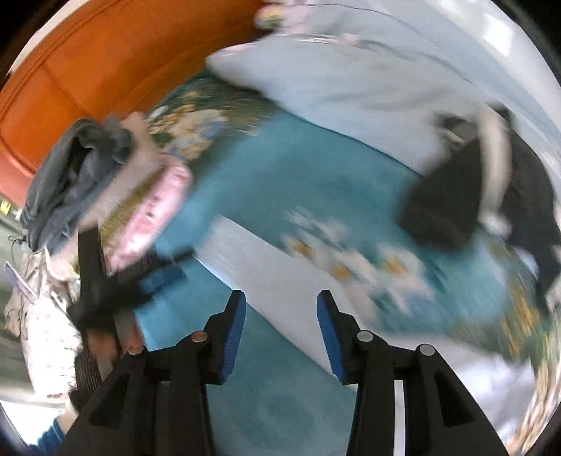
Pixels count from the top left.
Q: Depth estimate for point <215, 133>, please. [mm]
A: Approximately 405 mm
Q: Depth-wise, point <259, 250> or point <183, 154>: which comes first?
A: Point <259, 250>
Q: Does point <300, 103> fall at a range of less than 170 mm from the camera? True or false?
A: False
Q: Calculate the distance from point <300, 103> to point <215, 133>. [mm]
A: Approximately 187 mm
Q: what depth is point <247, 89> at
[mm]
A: Approximately 436 mm
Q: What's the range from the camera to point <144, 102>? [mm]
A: Approximately 555 mm
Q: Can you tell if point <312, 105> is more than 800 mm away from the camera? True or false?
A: False
